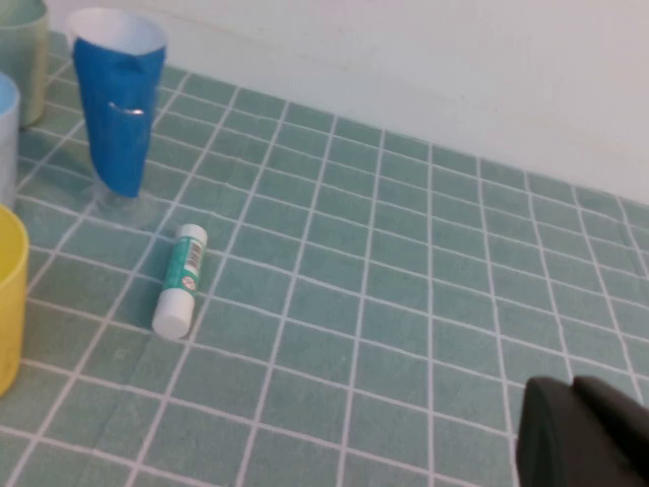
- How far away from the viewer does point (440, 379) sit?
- 0.386 m
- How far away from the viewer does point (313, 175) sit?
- 0.528 m
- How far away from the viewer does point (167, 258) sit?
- 0.405 m
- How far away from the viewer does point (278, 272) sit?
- 0.422 m
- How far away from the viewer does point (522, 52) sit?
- 0.560 m
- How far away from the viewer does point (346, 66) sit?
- 0.593 m
